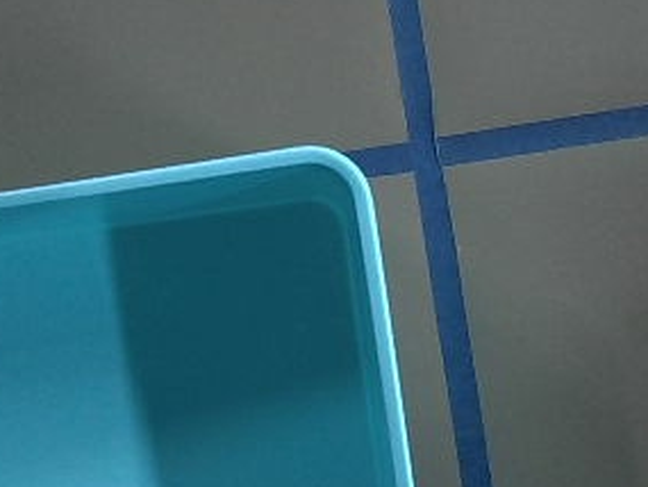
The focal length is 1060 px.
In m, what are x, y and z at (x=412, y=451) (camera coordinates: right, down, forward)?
(0.029, 0.069, 0.352)

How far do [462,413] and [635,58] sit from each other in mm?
130

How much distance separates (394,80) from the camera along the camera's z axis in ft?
1.144

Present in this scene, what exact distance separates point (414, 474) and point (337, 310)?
0.197 feet

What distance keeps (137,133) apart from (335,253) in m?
0.078

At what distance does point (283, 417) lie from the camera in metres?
0.351

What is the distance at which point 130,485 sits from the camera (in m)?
0.353

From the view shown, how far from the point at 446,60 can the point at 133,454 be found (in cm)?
16.7

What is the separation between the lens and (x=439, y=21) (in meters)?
0.348

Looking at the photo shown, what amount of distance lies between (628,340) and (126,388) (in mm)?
166

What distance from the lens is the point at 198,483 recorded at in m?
0.352

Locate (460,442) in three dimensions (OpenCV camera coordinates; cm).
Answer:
(4.5, 6.6, 35.1)

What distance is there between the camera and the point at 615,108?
346mm

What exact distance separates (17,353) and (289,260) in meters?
0.096

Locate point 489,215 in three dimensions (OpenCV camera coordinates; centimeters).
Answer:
(5.5, -0.9, 34.9)

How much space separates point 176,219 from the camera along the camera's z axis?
351 mm

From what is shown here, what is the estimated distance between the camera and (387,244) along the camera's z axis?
35.0cm

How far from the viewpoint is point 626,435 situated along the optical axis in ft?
1.144
